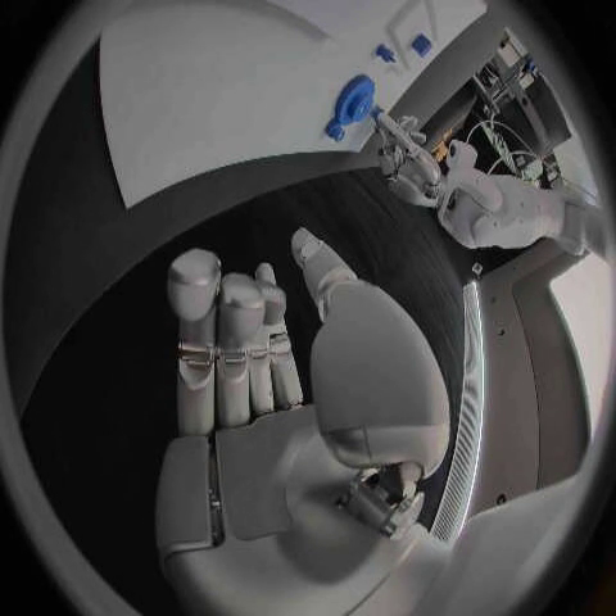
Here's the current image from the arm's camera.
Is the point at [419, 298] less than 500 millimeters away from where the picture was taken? no
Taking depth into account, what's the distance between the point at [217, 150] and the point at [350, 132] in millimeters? The distance is about 223 millimeters.
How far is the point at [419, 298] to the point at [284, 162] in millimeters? Looks like 1476 millimeters.
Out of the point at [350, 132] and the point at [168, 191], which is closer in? The point at [168, 191] is nearer.
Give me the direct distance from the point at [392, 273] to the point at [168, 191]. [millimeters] Just about 1350 millimeters.
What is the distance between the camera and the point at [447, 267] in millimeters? The point at [447, 267] sits about 1672 millimeters away.
